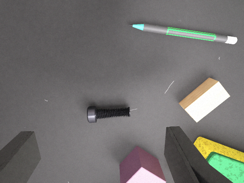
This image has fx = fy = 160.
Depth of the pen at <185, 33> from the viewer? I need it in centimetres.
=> 16.0
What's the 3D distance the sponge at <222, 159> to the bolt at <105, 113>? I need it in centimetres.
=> 13.9
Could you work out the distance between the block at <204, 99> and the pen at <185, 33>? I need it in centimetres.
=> 7.2
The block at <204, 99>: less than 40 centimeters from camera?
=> yes
